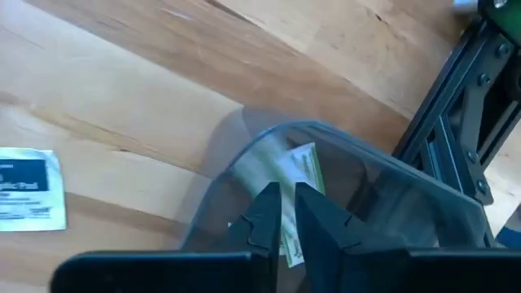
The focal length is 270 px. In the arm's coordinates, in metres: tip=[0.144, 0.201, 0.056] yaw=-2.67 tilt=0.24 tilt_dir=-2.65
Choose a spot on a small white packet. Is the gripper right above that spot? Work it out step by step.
Small white packet: pixel (31, 183)
Spot straight below the gripper: (255, 138)
Offset right in the image ~ -0.133 m
Offset up in the image ~ -0.017 m
Image right, in the arm's axes = (cos(yaw), sin(yaw)) = (cos(-2.67), sin(-2.67)) = (-0.891, -0.454)
Image up, in the arm's axes = (-sin(yaw), cos(yaw)) = (0.454, -0.891)
Move = offset right * image right + offset up * image up = -0.133 * (-0.891, -0.454) + (-0.017) * (0.454, -0.891) = (0.111, 0.076) m
Target = tip + move = (0.144, 0.201) + (0.111, 0.076) = (0.255, 0.277) m
Length of the move = sqrt(0.111**2 + 0.076**2) = 0.135 m
Lined up (within 0.02 m)? 0.135 >= 0.02, so no
